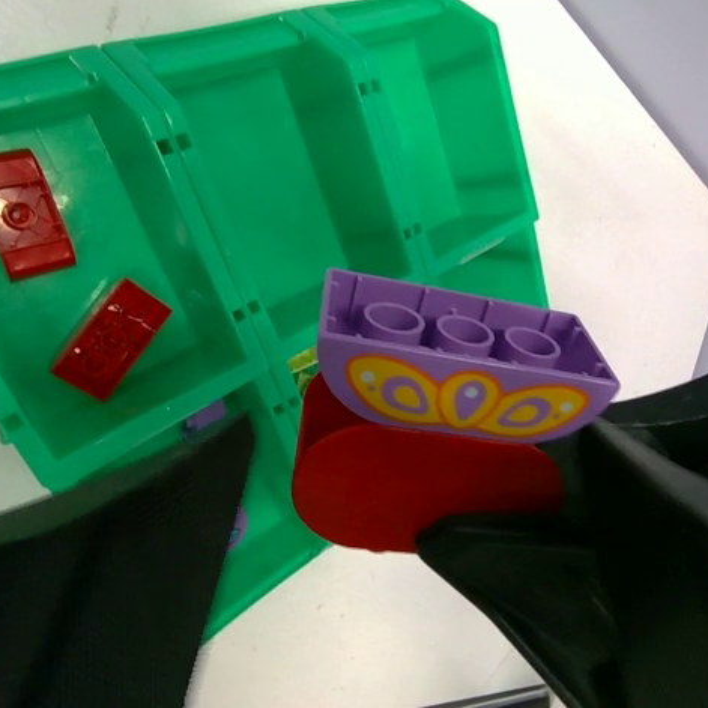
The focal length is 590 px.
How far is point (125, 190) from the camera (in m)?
0.333
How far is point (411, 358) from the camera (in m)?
0.110
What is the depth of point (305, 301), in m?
0.392
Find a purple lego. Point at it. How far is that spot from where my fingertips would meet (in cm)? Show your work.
Where the fingertips would meet: pixel (413, 421), depth ≈ 14.9 cm
Purple lego: pixel (414, 355), depth ≈ 11.0 cm
Forward = object depth - fingertip depth = 11.0 - 14.9 = -3.9 cm
Right of the fingertips ≈ 0.2 cm
Down from the fingertips ≈ -1.7 cm
Straight-line distance = √(forward² + right² + down²) = √((-3.9)² + 0.2² + (-1.7)²) = 4.3 cm
